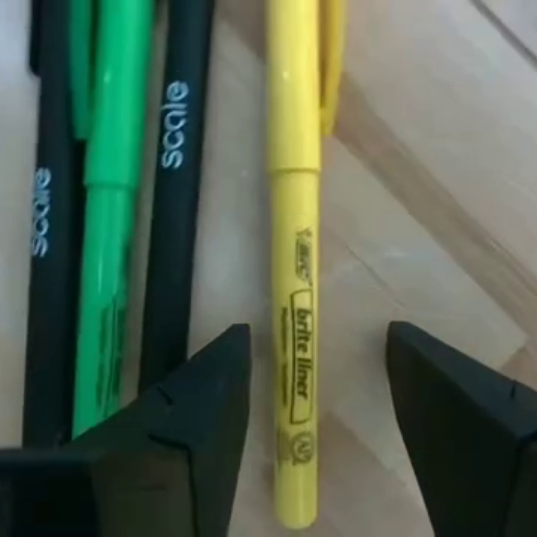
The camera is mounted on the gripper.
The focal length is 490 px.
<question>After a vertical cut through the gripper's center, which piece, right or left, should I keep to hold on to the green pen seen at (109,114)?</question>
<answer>Left</answer>
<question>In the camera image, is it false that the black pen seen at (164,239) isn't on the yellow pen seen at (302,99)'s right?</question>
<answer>No</answer>
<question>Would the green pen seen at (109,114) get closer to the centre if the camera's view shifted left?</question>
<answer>Yes</answer>
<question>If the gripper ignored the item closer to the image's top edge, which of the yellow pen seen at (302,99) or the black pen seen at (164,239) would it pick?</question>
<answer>The black pen</answer>
